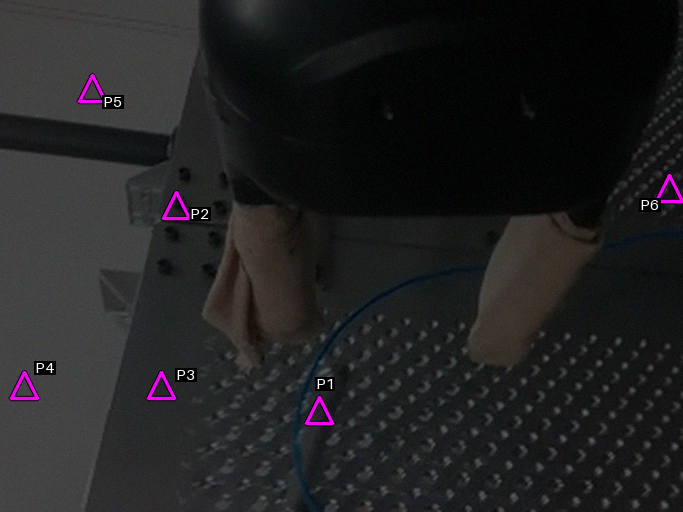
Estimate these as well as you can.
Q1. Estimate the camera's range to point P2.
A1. 48.7 cm

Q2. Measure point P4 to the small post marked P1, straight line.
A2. 70.5 cm

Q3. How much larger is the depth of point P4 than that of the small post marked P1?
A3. 57.6 cm

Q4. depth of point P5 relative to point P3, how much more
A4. 82.5 cm

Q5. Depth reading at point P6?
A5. 59.2 cm

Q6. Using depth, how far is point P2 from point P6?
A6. 43.8 cm

